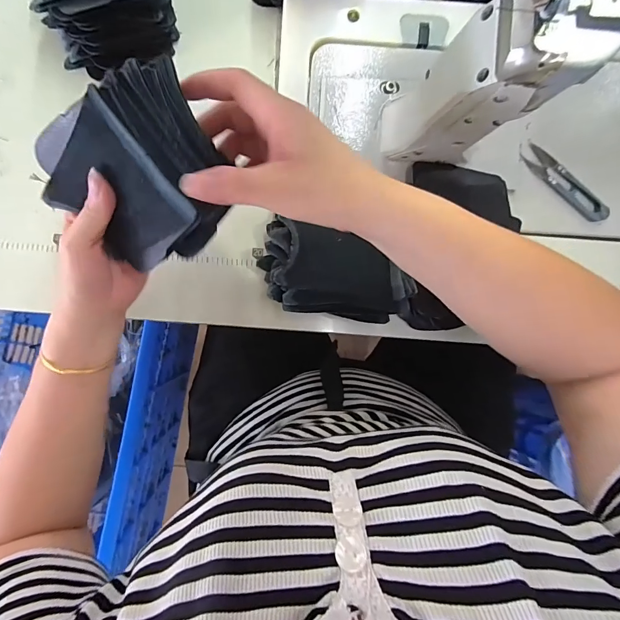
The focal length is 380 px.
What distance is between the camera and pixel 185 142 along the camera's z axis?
21.8 centimetres

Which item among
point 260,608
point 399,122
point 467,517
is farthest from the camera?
point 399,122

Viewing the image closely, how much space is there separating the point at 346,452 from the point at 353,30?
0.393 meters

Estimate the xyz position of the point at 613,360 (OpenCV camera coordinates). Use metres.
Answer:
(0.197, 0.031, 0.279)

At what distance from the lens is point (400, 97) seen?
1.193ft

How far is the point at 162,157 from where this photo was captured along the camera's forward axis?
212 millimetres

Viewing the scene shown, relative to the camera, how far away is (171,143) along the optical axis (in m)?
0.214

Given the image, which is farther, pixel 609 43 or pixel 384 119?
pixel 384 119

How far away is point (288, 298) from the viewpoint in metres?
0.342

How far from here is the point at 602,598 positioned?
185mm

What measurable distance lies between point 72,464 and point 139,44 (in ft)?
1.306

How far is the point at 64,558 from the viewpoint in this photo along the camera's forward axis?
27.0 centimetres

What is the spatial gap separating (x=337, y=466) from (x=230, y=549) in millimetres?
76

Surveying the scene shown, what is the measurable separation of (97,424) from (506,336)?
34.4 cm

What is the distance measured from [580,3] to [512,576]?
0.947 feet

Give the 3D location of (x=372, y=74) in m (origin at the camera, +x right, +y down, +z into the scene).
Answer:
(0.060, -0.236, 0.371)

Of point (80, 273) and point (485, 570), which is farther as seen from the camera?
point (80, 273)

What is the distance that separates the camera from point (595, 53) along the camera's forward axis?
0.218 m

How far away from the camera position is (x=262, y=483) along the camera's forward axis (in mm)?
234

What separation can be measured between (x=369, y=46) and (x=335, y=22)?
1.69 inches

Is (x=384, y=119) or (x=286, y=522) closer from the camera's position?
(x=286, y=522)

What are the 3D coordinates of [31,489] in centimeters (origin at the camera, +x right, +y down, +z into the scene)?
(-22.1, 14.1, 28.7)

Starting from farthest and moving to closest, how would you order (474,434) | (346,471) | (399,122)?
(474,434)
(399,122)
(346,471)
